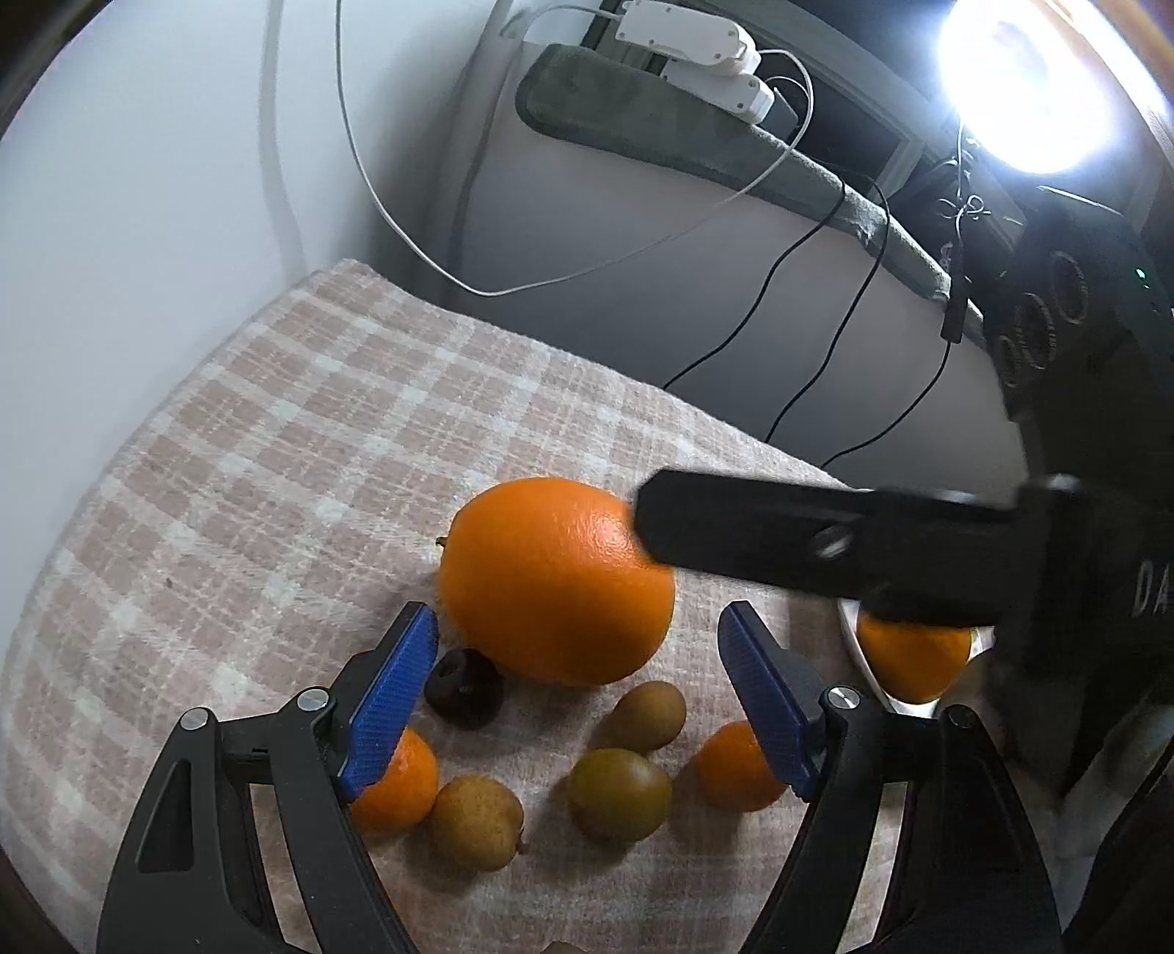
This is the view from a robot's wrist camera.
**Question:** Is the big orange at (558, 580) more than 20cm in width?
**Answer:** No.

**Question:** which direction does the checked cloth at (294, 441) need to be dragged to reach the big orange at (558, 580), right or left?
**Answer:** right

